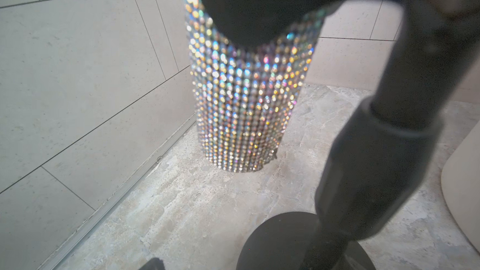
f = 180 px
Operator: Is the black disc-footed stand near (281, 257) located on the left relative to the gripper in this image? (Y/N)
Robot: N
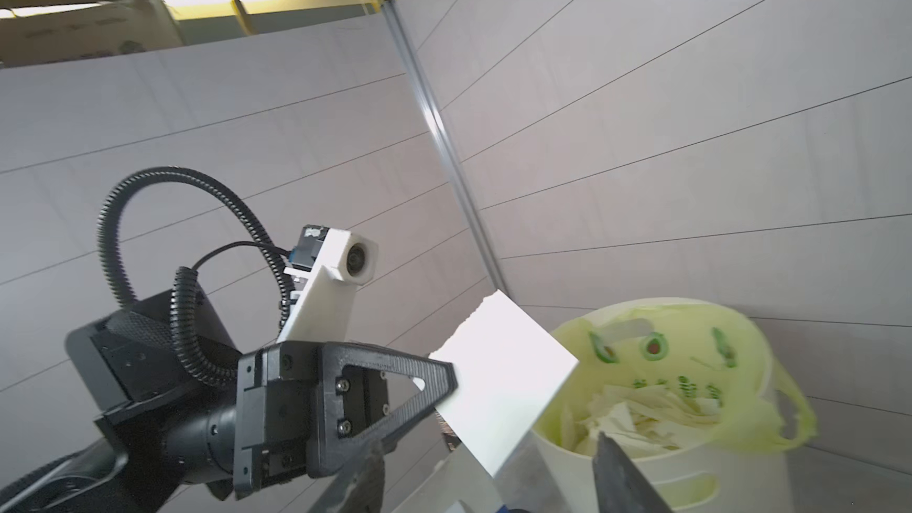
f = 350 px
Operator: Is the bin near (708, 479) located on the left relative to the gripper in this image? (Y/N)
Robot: N
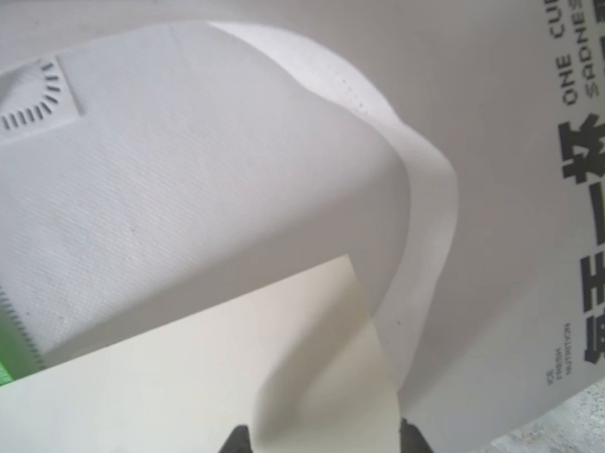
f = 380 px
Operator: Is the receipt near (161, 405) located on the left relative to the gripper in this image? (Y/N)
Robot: Y
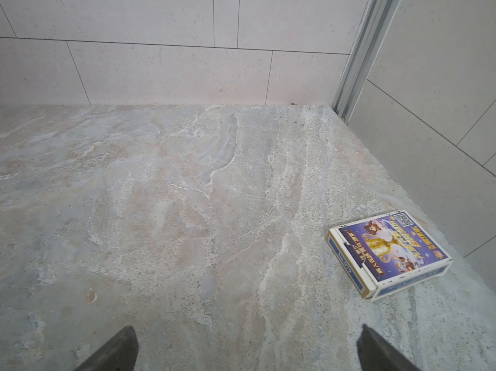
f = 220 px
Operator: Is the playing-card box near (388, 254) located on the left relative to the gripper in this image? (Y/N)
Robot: N
